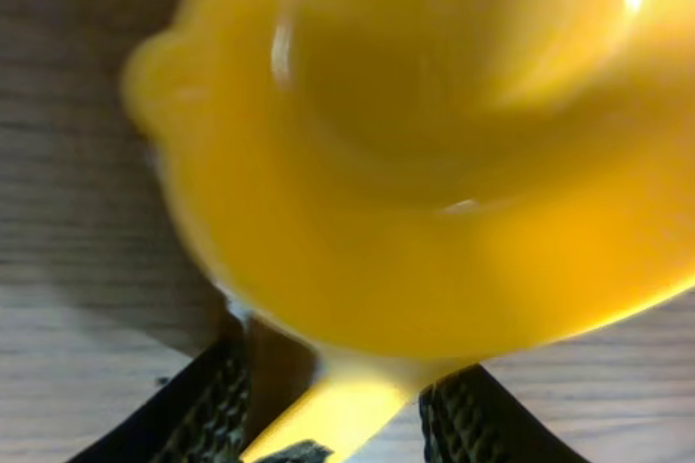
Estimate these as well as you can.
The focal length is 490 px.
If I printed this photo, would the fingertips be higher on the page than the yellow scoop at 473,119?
No.
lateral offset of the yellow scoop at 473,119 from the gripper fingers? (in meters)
About 0.021 meters to the right.
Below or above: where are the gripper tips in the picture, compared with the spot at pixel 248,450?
The gripper tips appear above the spot at pixel 248,450 in the picture.
